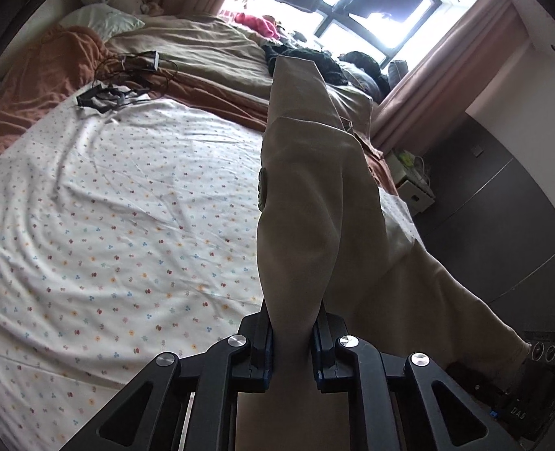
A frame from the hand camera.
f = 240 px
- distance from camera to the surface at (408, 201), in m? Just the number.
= 1.508
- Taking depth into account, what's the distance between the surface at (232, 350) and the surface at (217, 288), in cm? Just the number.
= 27.3
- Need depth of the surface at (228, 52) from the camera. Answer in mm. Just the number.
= 895
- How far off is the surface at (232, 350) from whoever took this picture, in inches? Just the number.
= 2.8
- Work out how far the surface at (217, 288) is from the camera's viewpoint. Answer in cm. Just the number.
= 33.0
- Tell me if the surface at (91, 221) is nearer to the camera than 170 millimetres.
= No
